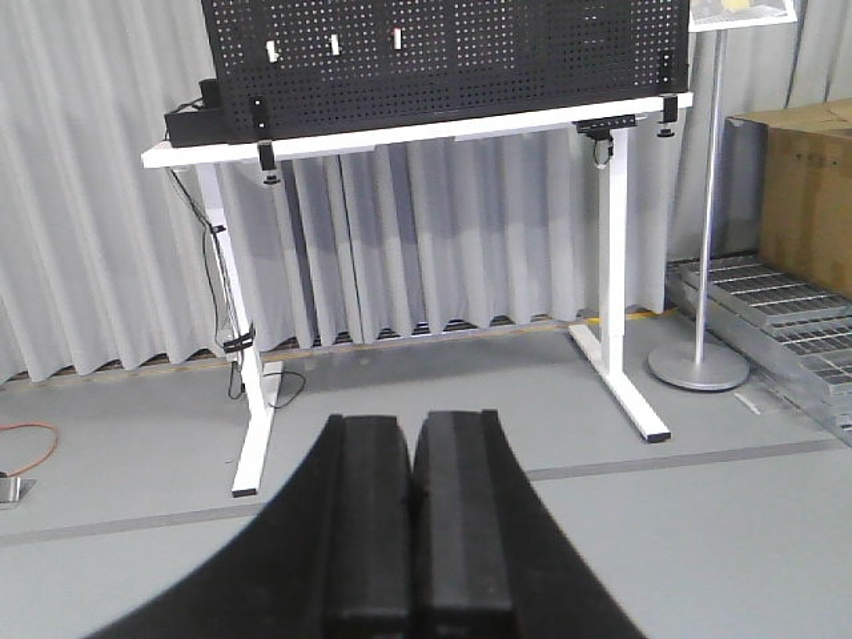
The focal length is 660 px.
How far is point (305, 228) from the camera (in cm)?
212.1
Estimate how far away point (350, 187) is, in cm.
207.4
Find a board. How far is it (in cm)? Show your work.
Pixel: (453, 55)
Edge pixels: (216, 74), (687, 74)
Size in pixels = 687 − 216 = 471 px
True size ≈ 98.0 cm
Depth = focal length × true size ÷ size in pixels = 660 × 98.0 ÷ 471 = 137.3 cm
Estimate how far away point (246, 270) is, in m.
2.185
